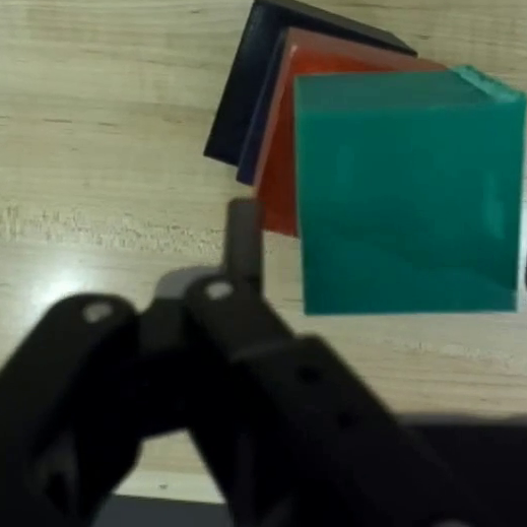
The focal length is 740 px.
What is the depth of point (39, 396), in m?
0.095
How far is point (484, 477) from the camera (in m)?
0.085
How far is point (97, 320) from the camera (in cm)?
11.0
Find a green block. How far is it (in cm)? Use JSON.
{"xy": [408, 134], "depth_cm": 15.7}
